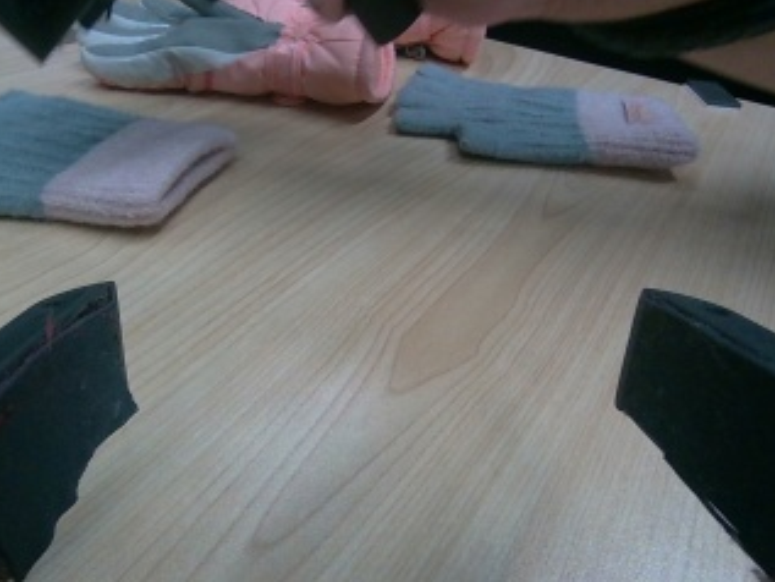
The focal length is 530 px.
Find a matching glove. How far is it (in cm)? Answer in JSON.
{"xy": [551, 125], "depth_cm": 28.5}
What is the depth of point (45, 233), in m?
0.21
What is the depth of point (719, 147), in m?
0.30
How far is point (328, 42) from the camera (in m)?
0.29
